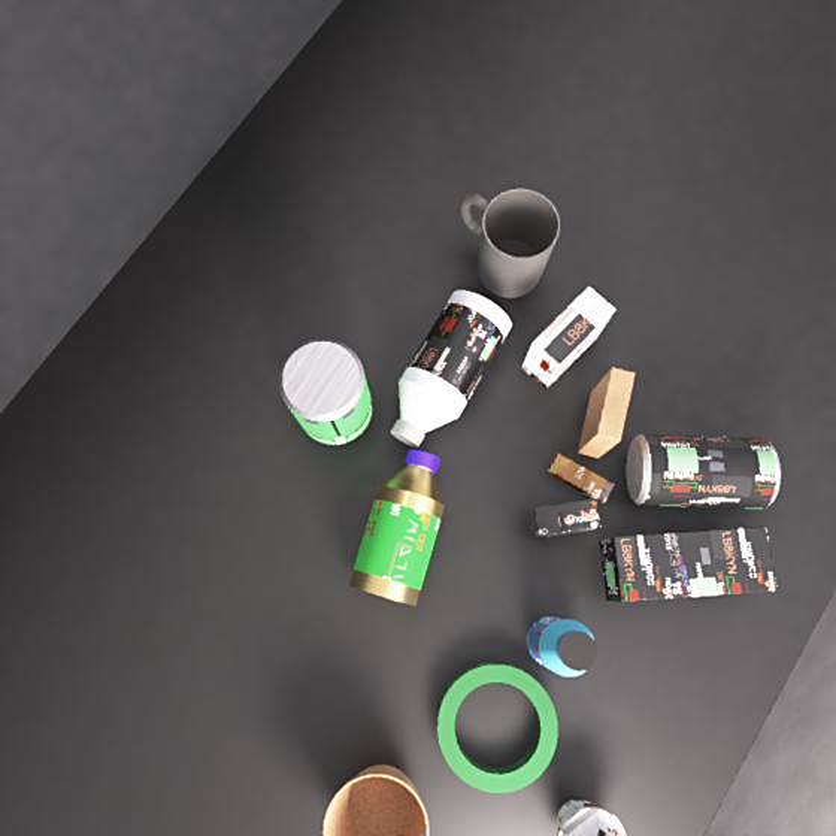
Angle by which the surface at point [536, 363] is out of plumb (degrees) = 0 degrees
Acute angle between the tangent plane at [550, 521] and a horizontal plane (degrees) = 0 degrees
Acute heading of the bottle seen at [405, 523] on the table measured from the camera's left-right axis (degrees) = 73 degrees
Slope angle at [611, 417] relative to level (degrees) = 1 degree
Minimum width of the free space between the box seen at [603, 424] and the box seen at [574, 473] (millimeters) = 13 mm
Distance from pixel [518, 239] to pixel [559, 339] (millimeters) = 157 mm
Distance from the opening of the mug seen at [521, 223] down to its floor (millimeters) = 93 mm
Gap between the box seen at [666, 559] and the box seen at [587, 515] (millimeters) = 12 mm
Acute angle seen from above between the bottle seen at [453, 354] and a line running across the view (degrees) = 60 degrees
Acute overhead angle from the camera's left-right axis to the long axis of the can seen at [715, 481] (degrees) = 2 degrees
